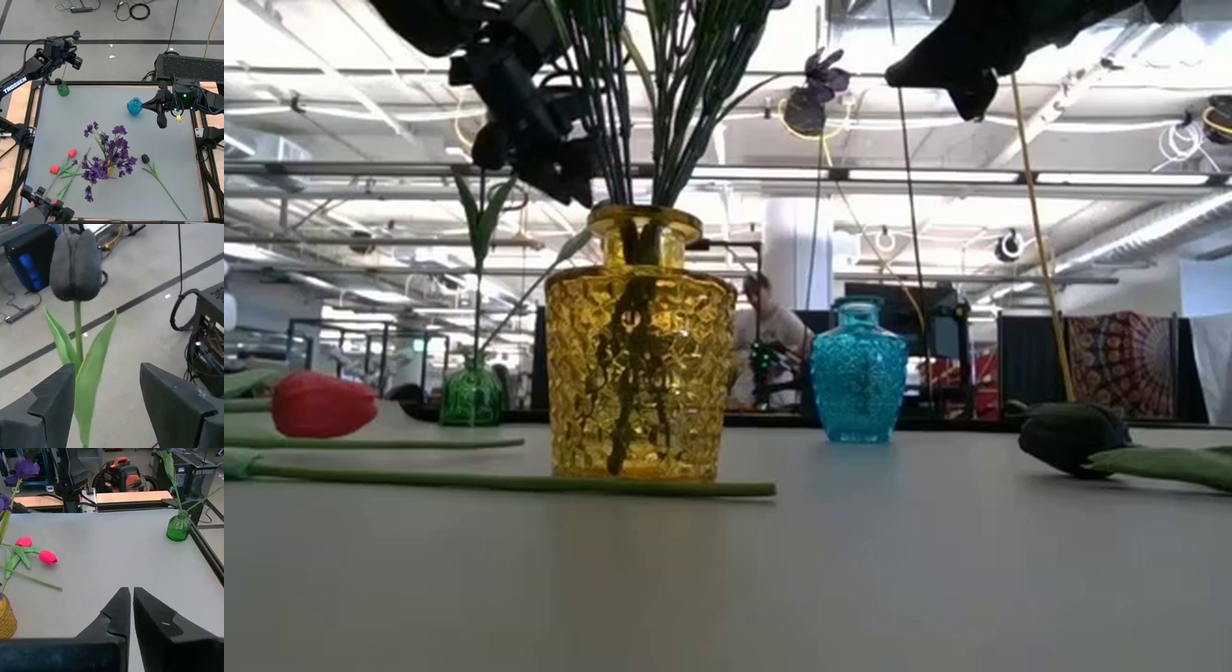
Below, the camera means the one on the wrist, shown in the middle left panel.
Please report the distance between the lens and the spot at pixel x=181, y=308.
5 feet
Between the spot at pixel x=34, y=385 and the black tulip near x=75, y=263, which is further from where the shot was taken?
the spot at pixel x=34, y=385
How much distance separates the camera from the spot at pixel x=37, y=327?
6 feet
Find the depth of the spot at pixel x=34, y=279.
7 feet
